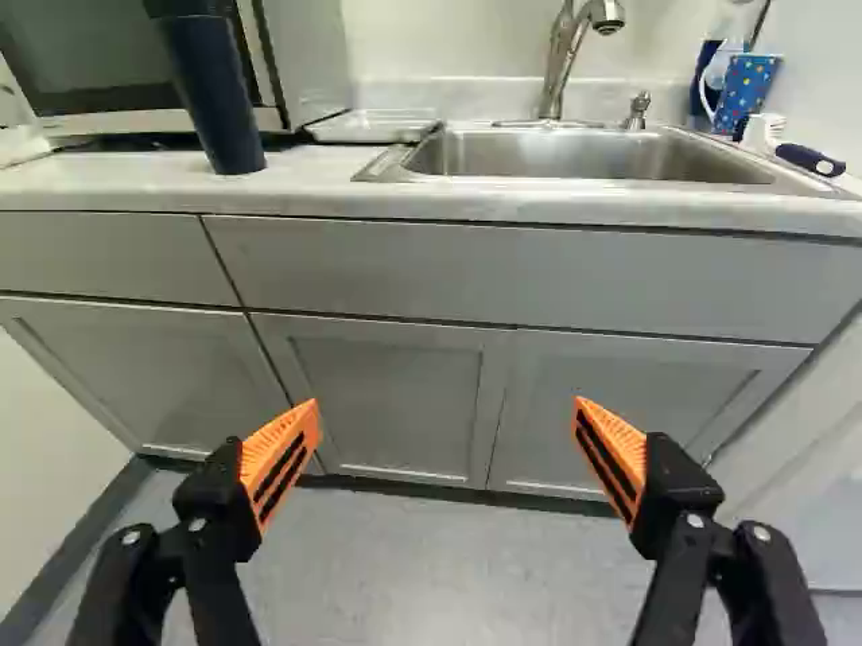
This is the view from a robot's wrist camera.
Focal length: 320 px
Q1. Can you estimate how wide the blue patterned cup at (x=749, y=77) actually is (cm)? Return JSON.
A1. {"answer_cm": 7.9}

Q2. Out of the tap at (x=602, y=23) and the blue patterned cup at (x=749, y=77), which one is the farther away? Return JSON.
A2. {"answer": "blue patterned cup"}

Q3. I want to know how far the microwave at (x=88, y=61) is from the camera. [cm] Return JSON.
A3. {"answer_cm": 48.4}

